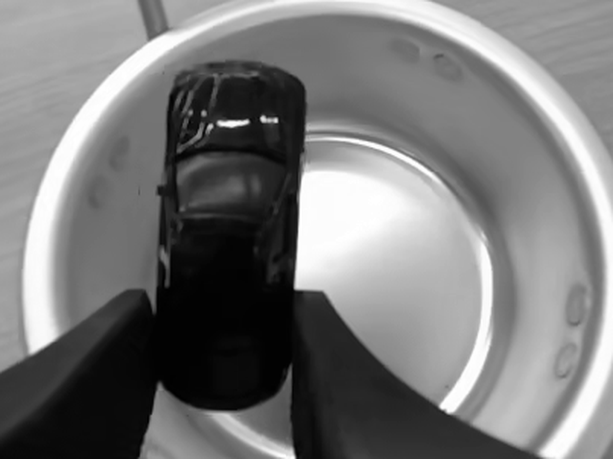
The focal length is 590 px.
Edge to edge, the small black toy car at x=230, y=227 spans 1.0 inches.
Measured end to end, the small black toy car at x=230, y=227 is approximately 2.6 inches.
